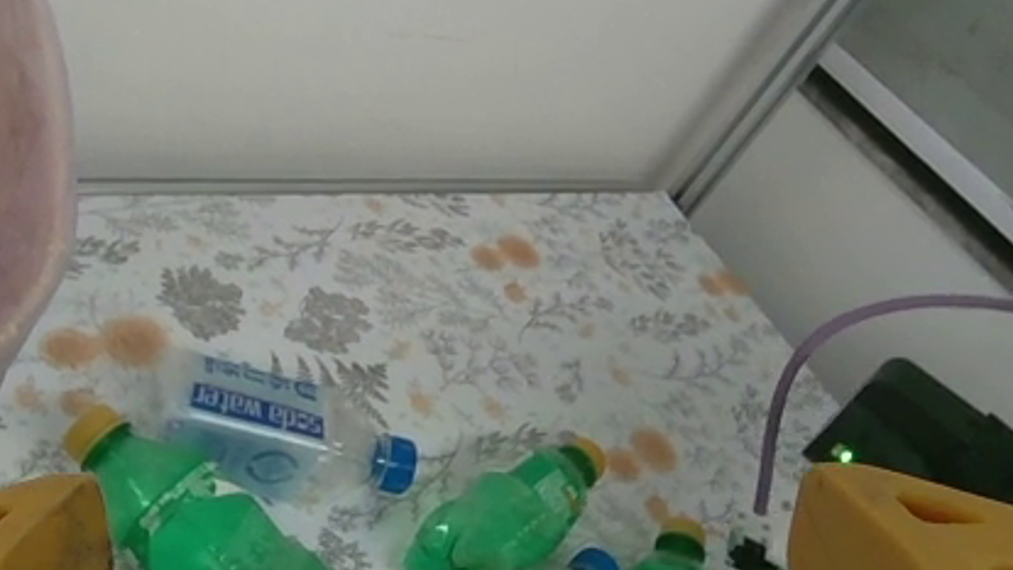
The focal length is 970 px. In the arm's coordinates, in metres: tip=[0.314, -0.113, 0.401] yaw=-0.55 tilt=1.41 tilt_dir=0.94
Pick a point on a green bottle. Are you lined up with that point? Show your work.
Green bottle: pixel (209, 549)
Spot straight below the gripper: below the image
Offset right in the image: about 0.036 m
Offset up in the image: about 0.207 m
Image right, in the arm's axes = (cos(yaw), sin(yaw)) = (cos(-0.55), sin(-0.55)) = (0.853, -0.523)
Image up, in the arm's axes = (-sin(yaw), cos(yaw)) = (0.523, 0.853)
Move = offset right * image right + offset up * image up = 0.036 * (0.853, -0.523) + 0.207 * (0.523, 0.853) = (0.139, 0.158) m
New position = tip + move = (0.314, -0.113) + (0.139, 0.158) = (0.453, 0.045) m
Distance to move = sqrt(0.139^2 + 0.158^2) = 0.210 m
Lined up (within 0.02 m)? 0.210 >= 0.02, so no
